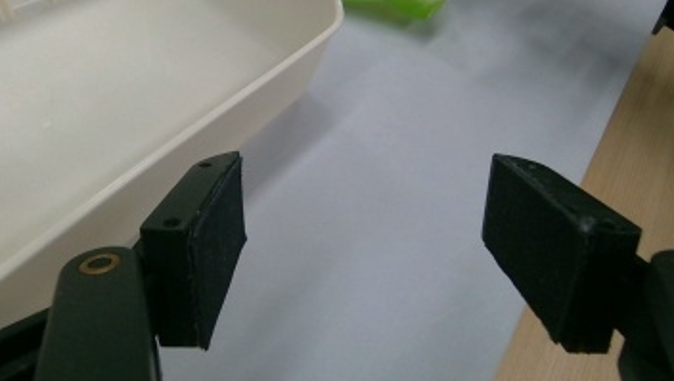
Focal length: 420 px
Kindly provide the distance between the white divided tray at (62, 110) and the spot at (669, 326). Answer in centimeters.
Looks like 20.8 centimeters.
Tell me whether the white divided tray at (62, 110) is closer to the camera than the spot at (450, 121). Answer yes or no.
Yes
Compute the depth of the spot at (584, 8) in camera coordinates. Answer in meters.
About 0.356 meters.
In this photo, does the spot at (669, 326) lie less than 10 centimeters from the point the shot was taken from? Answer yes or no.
Yes
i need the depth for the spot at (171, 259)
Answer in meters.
About 0.071 meters.
